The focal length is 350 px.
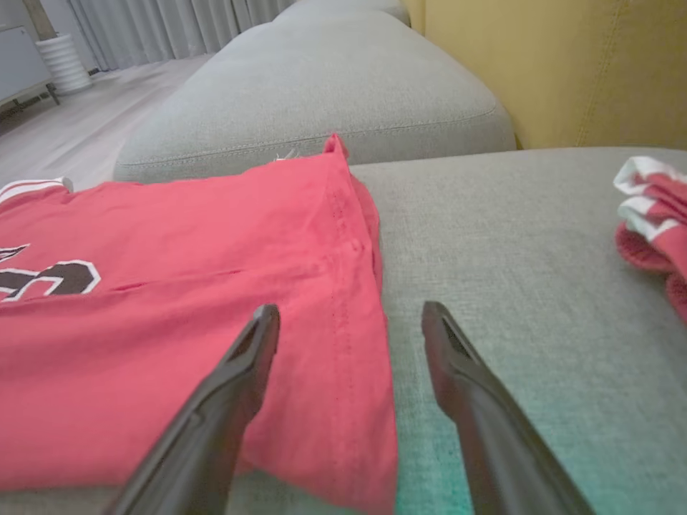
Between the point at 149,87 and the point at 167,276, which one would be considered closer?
the point at 167,276

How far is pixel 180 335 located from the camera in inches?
5.16

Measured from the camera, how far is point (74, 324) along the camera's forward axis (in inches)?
5.36

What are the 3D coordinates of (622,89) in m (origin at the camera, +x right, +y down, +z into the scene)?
(0.276, -0.167, 0.350)

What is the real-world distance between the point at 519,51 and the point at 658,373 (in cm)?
49.8

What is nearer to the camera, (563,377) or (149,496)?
(149,496)

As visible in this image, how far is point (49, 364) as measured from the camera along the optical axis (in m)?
0.126

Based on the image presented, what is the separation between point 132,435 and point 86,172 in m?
1.634

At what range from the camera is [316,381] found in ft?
0.352

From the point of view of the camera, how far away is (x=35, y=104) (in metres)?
2.587

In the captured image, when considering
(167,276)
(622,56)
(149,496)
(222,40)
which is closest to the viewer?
(149,496)

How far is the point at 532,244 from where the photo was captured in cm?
16.9

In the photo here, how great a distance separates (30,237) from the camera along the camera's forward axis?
8.85 inches

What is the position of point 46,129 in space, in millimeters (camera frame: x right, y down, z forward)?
(-1651, -712, 1972)

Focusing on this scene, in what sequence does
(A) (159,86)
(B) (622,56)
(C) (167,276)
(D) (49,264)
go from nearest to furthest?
(C) (167,276) < (D) (49,264) < (B) (622,56) < (A) (159,86)

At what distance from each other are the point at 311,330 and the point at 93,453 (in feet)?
0.250

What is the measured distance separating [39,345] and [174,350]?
0.180ft

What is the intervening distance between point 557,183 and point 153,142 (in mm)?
463

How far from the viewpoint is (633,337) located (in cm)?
12.3

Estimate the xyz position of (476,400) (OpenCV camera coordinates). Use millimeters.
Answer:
(27, 29, 69)

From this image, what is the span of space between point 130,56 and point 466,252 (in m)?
4.051

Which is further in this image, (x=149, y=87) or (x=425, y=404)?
(x=149, y=87)

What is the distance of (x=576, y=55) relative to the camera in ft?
1.212
